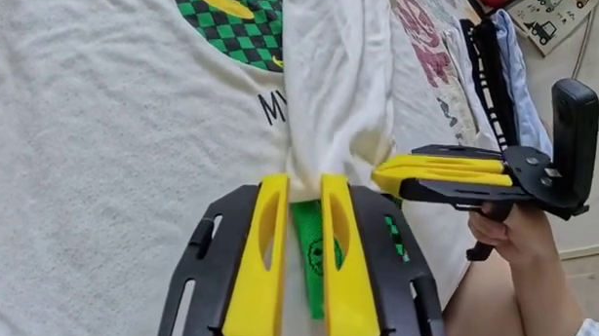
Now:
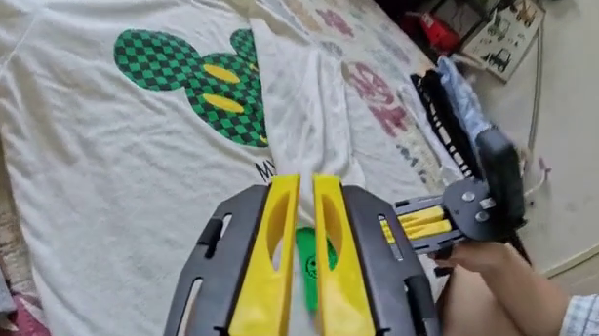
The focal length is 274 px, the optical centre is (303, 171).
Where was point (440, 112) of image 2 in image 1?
[488, 70]
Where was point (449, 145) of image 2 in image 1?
[490, 111]
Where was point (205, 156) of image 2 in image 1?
[184, 77]
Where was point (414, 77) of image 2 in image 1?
[465, 23]
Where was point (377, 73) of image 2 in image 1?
[423, 9]
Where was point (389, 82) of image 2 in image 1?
[436, 22]
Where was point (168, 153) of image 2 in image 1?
[127, 70]
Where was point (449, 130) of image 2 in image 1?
[494, 93]
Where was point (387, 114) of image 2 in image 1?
[430, 58]
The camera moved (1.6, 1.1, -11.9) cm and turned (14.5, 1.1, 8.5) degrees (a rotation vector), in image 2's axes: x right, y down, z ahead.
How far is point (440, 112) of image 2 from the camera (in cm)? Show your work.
Match in image 1: (488, 70)
Lens distortion: too large to triangulate
Depth by eye ≈ 76.7 cm
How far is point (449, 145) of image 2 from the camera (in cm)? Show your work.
Match in image 1: (490, 111)
Lens distortion: too large to triangulate
Depth by eye ≈ 75.1 cm
